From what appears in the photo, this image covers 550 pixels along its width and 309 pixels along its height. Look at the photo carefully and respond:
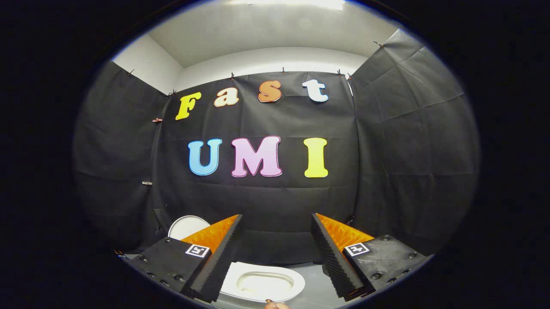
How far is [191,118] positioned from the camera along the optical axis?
3.524 ft

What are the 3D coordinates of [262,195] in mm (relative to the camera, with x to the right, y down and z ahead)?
(-113, 304, 927)

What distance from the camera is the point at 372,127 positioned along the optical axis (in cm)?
76.1

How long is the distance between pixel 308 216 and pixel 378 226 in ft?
1.726

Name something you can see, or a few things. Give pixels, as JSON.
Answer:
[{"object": "glossy white toilet", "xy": [262, 281]}]

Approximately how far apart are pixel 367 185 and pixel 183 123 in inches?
65.86

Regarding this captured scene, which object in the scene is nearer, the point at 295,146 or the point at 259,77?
the point at 295,146

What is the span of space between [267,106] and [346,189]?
0.942m

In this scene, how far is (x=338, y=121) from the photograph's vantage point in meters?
0.960

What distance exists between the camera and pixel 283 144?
97.0 centimetres

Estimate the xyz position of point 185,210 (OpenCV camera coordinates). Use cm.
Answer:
(-85.6, 55.8, 95.5)

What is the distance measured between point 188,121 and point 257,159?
830 mm

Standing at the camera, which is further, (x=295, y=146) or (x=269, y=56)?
(x=269, y=56)

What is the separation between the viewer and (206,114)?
106.8cm

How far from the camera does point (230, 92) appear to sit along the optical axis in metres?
1.101

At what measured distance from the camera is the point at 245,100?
3.513ft

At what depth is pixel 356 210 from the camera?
81.6cm

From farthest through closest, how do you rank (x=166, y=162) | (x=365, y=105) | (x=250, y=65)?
1. (x=250, y=65)
2. (x=166, y=162)
3. (x=365, y=105)
